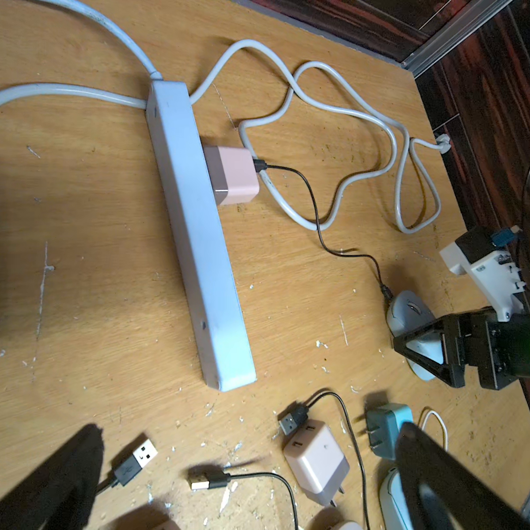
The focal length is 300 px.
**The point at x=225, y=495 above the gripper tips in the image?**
No.

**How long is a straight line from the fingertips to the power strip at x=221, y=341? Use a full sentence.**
Measured from the fingertips, the power strip at x=221, y=341 is 4.3 in away.

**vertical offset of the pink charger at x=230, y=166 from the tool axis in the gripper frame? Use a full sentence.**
The gripper's vertical error to the pink charger at x=230, y=166, expressed in its own frame, is 1.9 in up.

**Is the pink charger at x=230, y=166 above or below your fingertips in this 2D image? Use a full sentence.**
The pink charger at x=230, y=166 appears above the fingertips in the 2D image.

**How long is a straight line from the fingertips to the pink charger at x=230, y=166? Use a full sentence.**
Measured from the fingertips, the pink charger at x=230, y=166 is 7.7 in away.

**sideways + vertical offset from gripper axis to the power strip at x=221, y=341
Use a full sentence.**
The in-plane displacement from the gripper axis to the power strip at x=221, y=341 amounts to 0.6 in left and 1.8 in down.

